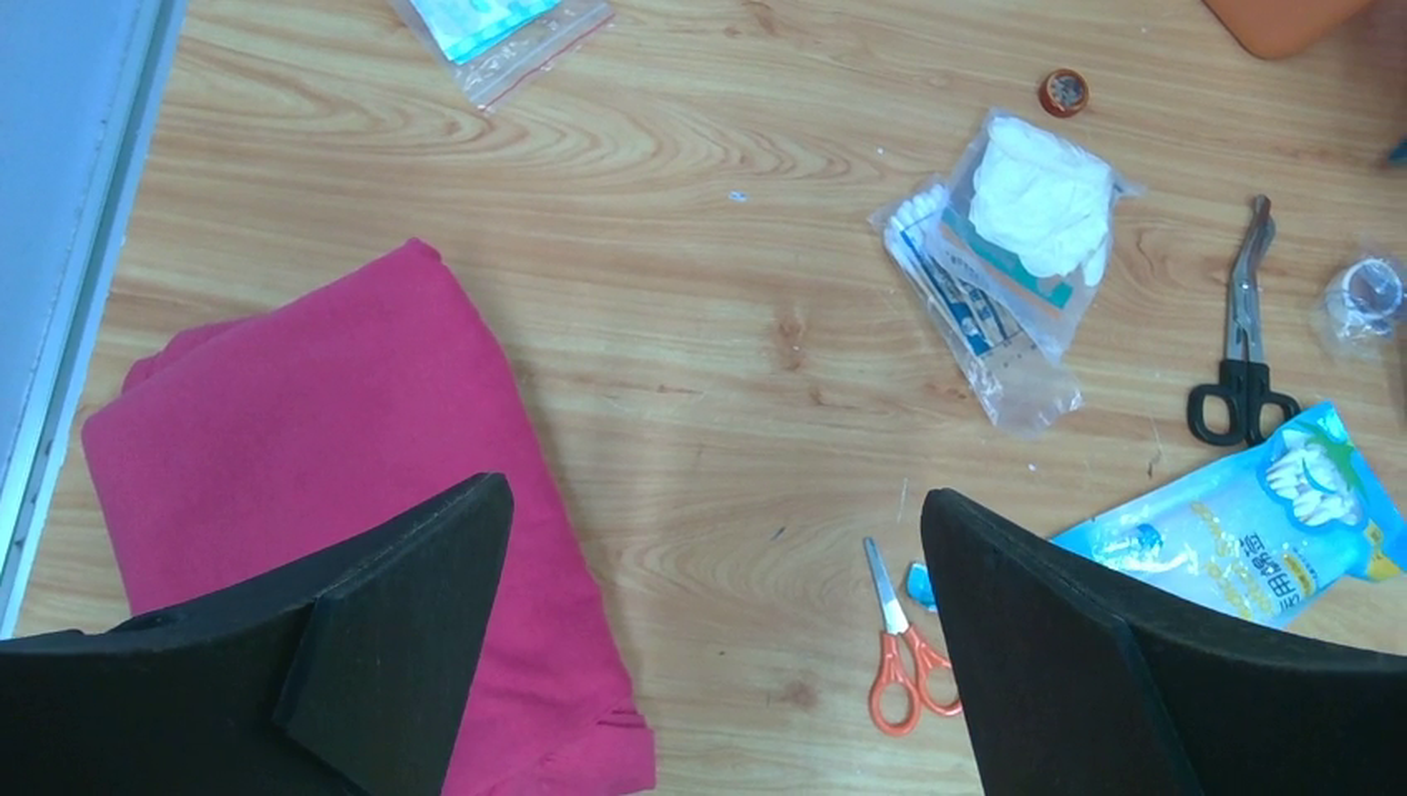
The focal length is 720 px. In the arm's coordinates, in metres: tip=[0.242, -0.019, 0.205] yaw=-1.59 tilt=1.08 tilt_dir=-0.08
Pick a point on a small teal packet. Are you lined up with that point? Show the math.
Small teal packet: pixel (1276, 521)
Where the gripper would land, going straight down: (675, 525)
Gap right in the picture ~ 0.300 m
Gap up in the picture ~ 0.007 m
Picture right, in the arm's axes = (cos(yaw), sin(yaw)) = (cos(-1.59), sin(-1.59)) = (-0.019, -1.000)
Picture up, in the arm's axes = (-sin(yaw), cos(yaw)) = (1.000, -0.019)
Move = gap right * picture right + gap up * picture up = 0.300 * (-0.019, -1.000) + 0.007 * (1.000, -0.019) = (0.001, -0.300) m
Target = tip + move = (0.242, -0.019) + (0.001, -0.300) = (0.243, -0.319) m
Length of the move = sqrt(0.001**2 + (-0.300)**2) = 0.300 m
Lined up (within 0.02 m)? 0.300 >= 0.02, so no
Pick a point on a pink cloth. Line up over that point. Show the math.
Pink cloth: pixel (309, 413)
Where the gripper would land, going straight down: (675, 525)
Gap right in the picture ~ -0.146 m
Gap up in the picture ~ 0.038 m
Picture right, in the arm's axes = (cos(yaw), sin(yaw)) = (cos(-1.59), sin(-1.59)) = (-0.019, -1.000)
Picture up, in the arm's axes = (-sin(yaw), cos(yaw)) = (1.000, -0.019)
Move = gap right * picture right + gap up * picture up = -0.146 * (-0.019, -1.000) + 0.038 * (1.000, -0.019) = (0.041, 0.145) m
Target = tip + move = (0.242, -0.019) + (0.041, 0.145) = (0.283, 0.126) m
Length of the move = sqrt(0.041**2 + 0.145**2) = 0.151 m
Lined up already (within 0.02 m)? 0.151 >= 0.02, so no
